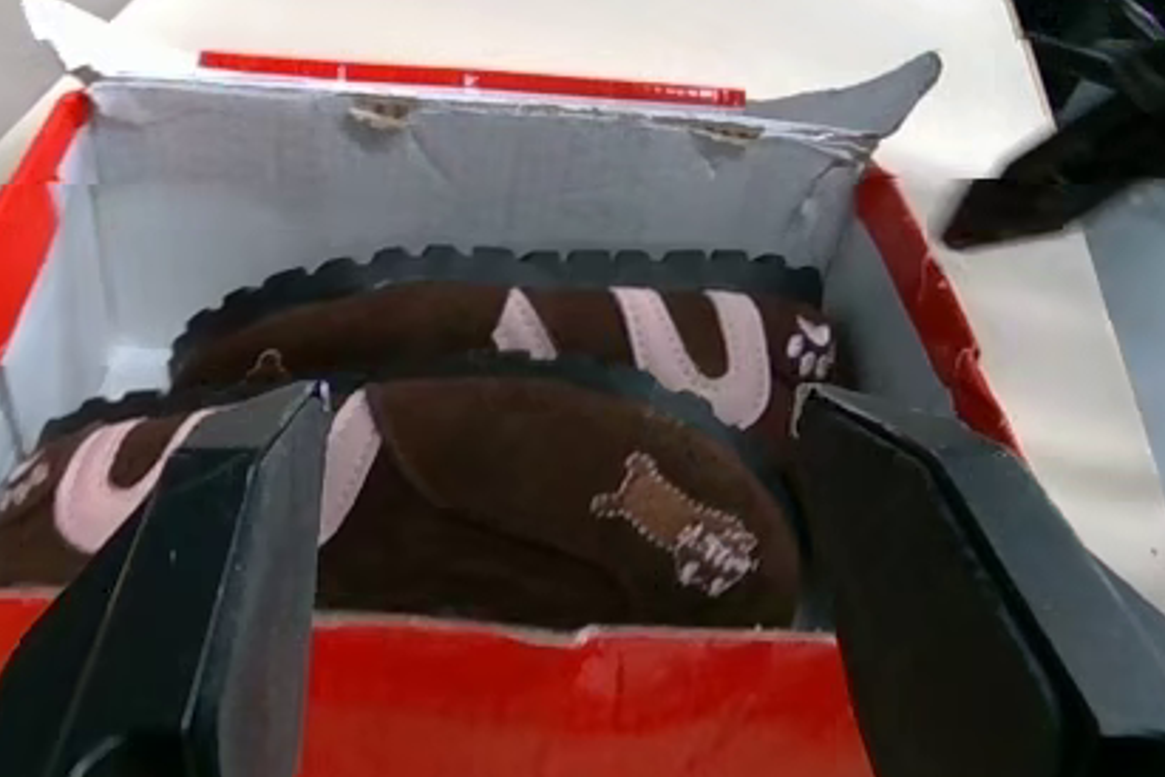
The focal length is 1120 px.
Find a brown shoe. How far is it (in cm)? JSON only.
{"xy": [729, 330], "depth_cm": 25.0}
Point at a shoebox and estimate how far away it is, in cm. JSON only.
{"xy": [639, 761], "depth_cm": 17.7}
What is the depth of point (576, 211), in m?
0.28
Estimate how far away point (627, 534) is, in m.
0.20
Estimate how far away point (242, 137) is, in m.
0.27
